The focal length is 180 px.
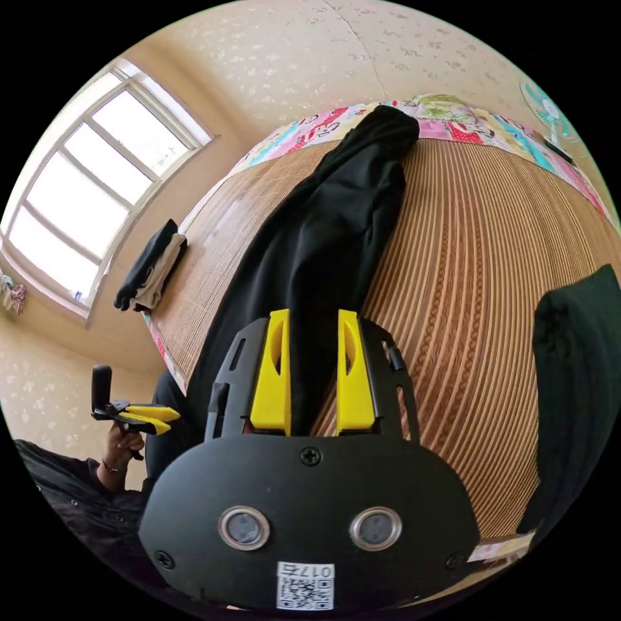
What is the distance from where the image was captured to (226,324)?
1.042 ft

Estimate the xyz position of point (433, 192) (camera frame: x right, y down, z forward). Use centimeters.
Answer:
(22.4, -22.7, 23.3)

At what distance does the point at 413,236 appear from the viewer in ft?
0.745

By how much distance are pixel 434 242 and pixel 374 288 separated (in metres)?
0.116

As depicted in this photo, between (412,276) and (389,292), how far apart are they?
0.038 meters

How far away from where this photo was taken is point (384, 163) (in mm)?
288

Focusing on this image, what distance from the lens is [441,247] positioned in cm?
20.2

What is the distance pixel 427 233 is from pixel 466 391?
0.216 metres

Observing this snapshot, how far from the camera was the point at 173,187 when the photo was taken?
0.981 meters

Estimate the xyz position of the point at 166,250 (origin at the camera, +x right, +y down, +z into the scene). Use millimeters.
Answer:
(-548, -258, 533)

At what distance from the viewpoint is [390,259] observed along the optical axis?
0.233 metres

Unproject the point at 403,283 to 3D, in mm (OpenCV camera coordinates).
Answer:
(121, -44, 212)

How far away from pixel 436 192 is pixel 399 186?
71mm

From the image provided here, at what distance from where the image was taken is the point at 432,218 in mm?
220

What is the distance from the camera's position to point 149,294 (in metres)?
0.506

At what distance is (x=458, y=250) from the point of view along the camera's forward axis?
188 mm
